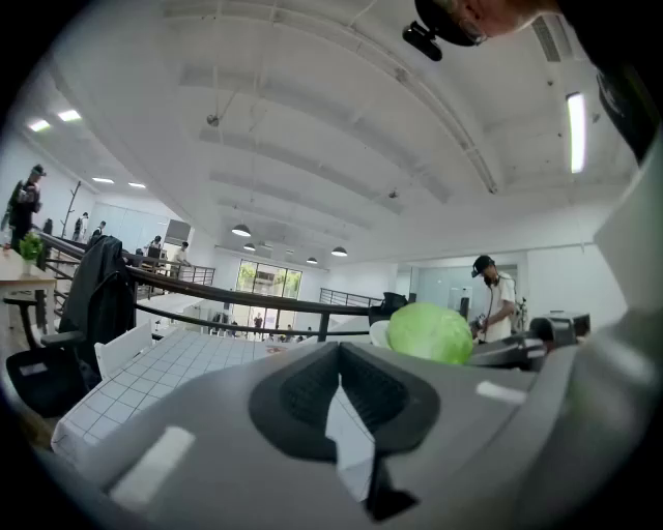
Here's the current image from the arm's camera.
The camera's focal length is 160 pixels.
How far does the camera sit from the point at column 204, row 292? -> roughly 78.7 centimeters
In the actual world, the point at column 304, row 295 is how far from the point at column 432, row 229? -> roughly 501.1 centimeters
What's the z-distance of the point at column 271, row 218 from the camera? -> roughly 485.8 centimeters
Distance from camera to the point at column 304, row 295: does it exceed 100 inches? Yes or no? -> yes
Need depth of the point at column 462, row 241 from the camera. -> roughly 288.4 centimeters
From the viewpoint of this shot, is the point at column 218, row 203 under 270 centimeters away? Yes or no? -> no
